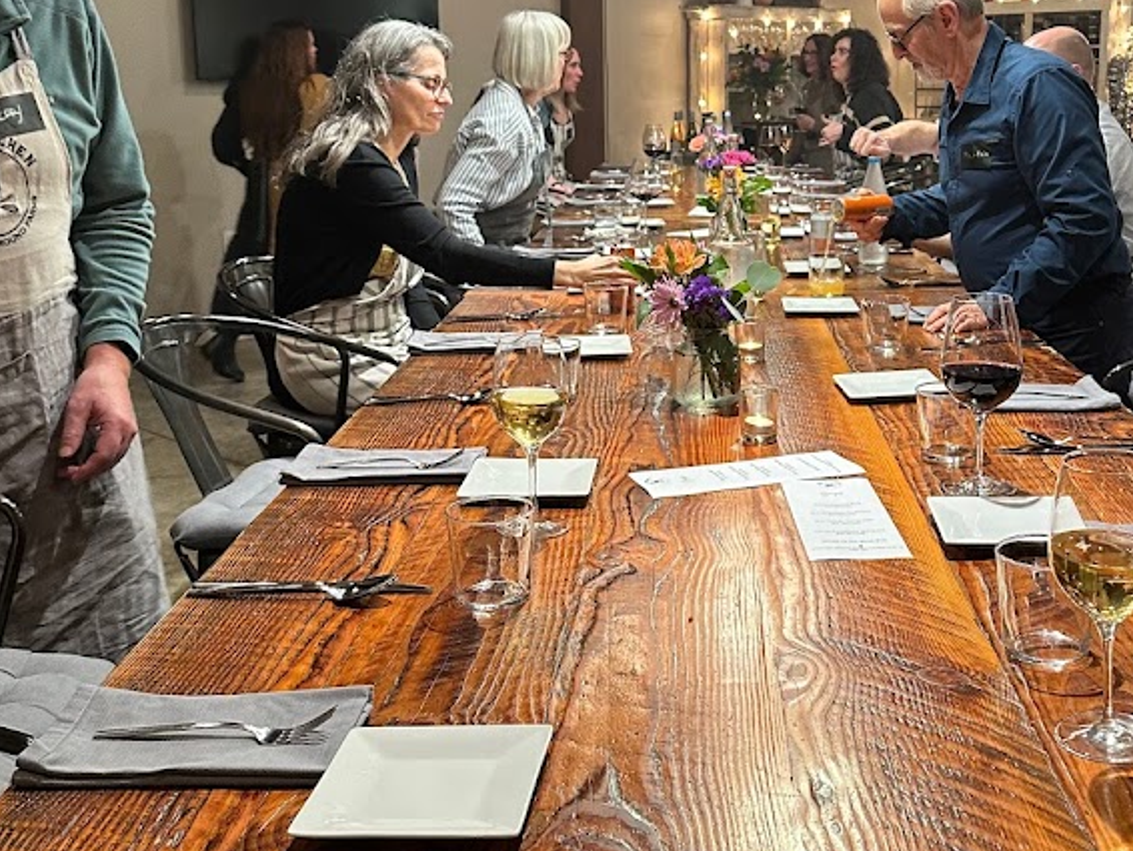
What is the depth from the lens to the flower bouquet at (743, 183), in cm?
436.3
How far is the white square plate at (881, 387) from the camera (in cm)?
253.5
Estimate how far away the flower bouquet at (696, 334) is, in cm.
235.7
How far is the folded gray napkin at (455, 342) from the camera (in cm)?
304.7
